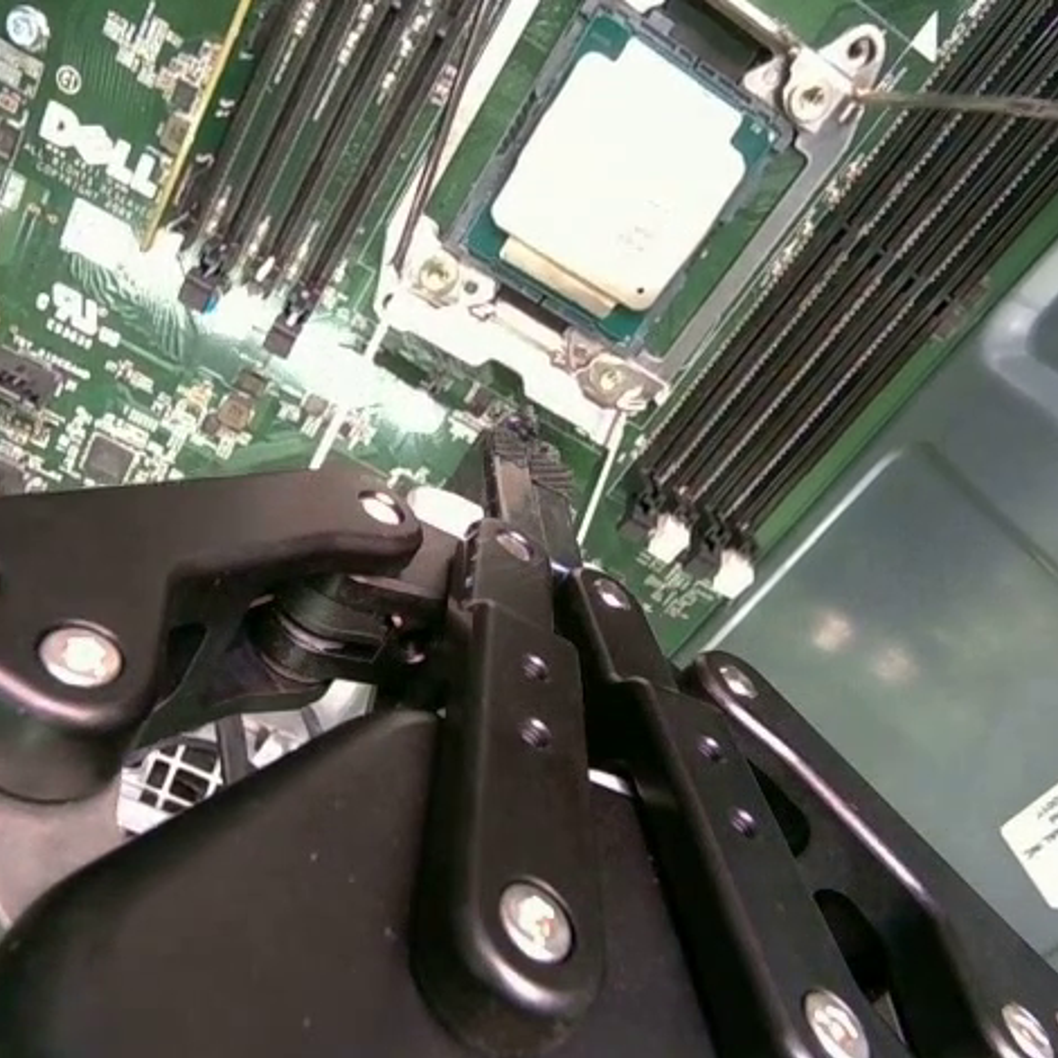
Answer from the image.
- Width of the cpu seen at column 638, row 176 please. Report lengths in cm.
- about 4.2 cm
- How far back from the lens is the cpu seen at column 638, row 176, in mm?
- about 185 mm
